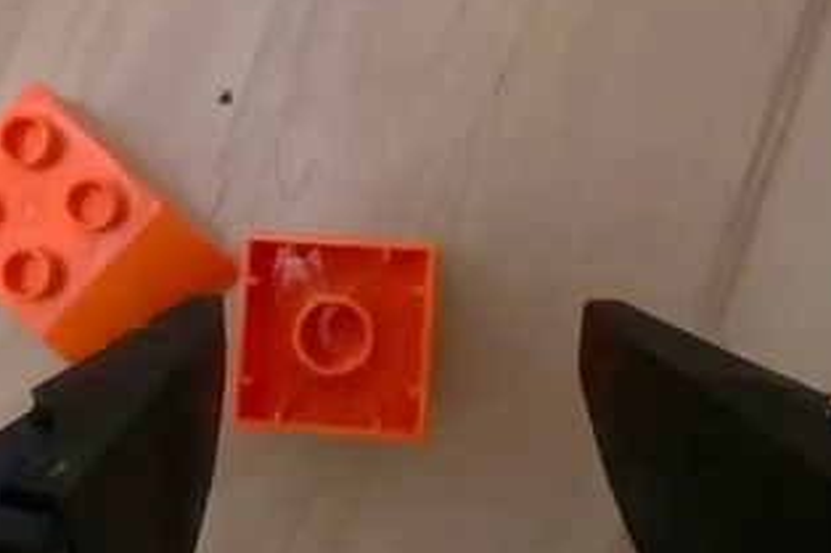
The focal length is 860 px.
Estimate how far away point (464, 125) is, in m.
0.164
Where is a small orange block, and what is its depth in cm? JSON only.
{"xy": [86, 252], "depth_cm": 14.6}
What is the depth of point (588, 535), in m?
0.158
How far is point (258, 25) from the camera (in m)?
0.168
